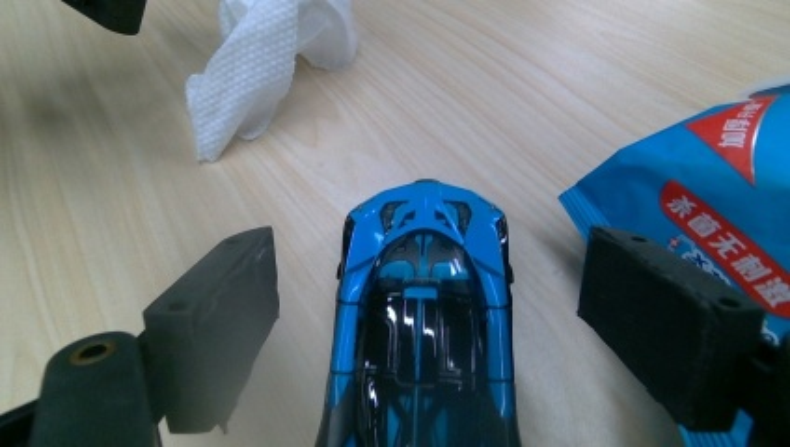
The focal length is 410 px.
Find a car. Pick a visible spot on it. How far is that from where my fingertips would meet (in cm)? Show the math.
Where the fingertips would meet: at (426, 246), depth ~ 11.2 cm
Car: at (420, 390), depth ~ 12.3 cm
Forward = object depth - fingertip depth = 12.3 - 11.2 = 1.1 cm
Right of the fingertips ~ -0.1 cm
Down from the fingertips ~ 4.4 cm
Straight-line distance = sqrt(forward**2 + right**2 + down**2) = sqrt(1.1**2 + (-0.1)**2 + 4.4**2) = 4.5 cm
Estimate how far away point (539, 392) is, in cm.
14.9
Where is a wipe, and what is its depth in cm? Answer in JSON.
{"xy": [272, 30], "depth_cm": 20.5}
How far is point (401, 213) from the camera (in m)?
0.171
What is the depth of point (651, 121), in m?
0.207
